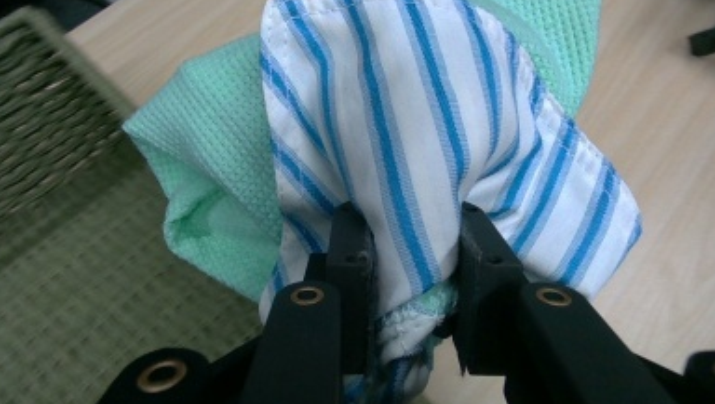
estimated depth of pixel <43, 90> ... 25.6 cm.
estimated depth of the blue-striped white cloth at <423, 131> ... 8.5 cm.
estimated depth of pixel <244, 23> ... 37.4 cm.
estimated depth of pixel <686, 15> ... 36.3 cm.
